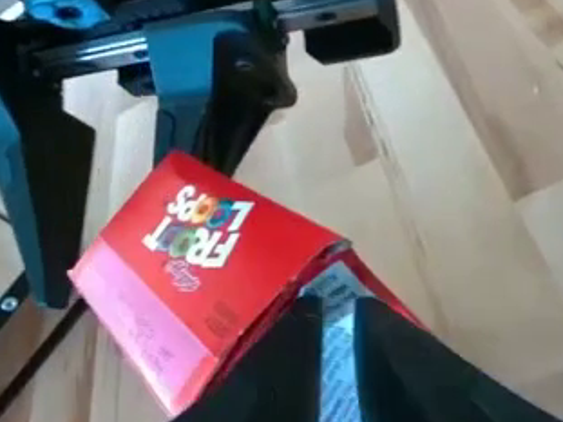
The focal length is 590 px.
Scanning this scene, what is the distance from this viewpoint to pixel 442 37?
305 mm

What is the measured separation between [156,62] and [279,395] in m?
0.120

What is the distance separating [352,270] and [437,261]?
134 mm

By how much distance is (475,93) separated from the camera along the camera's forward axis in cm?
27.1

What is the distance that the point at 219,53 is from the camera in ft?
0.536

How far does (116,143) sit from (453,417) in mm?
395

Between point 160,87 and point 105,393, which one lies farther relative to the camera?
point 105,393

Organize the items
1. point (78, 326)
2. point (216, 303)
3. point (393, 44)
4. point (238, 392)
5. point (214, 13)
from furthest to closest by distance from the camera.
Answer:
point (78, 326) > point (393, 44) > point (214, 13) > point (216, 303) > point (238, 392)

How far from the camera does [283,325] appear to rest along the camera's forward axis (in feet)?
0.297

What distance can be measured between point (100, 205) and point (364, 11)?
26.7 cm

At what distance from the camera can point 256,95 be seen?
19.2cm

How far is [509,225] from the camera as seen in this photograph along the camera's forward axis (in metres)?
0.224

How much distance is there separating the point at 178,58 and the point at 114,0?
0.111 ft

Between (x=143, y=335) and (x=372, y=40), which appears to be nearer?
(x=143, y=335)

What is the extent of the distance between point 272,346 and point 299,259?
2.6 centimetres

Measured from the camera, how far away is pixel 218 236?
0.387ft

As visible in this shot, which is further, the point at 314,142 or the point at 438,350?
the point at 314,142

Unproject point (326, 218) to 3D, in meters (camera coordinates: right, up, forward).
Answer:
(0.021, -0.003, 0.276)

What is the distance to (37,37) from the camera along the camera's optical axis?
0.191m

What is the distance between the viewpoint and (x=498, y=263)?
21.8 cm

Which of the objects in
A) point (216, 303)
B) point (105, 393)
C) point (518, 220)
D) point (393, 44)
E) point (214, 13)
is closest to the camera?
point (216, 303)

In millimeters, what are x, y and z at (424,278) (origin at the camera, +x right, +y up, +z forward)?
(57, -27, 231)

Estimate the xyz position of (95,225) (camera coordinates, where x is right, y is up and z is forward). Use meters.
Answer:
(-0.120, -0.009, 0.380)
